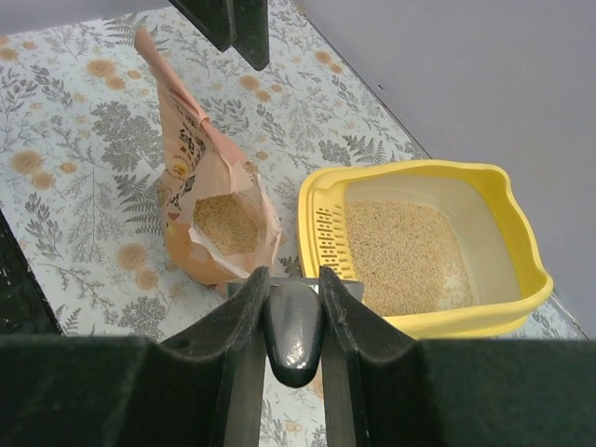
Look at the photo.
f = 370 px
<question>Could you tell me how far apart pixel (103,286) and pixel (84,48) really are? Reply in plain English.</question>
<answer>Estimated: 44.9 centimeters.</answer>
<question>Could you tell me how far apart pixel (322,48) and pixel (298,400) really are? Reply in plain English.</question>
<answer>Estimated: 72.8 centimeters.</answer>
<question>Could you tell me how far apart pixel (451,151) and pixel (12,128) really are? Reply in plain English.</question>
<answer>Estimated: 78.3 centimeters.</answer>
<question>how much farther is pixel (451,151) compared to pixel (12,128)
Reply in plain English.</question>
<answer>Roughly 20.4 centimeters farther from the camera.</answer>
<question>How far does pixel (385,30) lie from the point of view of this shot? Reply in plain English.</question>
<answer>Approximately 74.7 centimeters.</answer>
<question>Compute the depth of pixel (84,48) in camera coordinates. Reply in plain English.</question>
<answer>Pixel (84,48) sits about 65.2 centimeters away.</answer>
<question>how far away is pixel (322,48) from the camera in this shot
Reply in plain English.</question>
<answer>Estimated at 83.0 centimeters.</answer>
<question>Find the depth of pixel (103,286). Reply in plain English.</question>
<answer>Close to 49.3 centimeters.</answer>
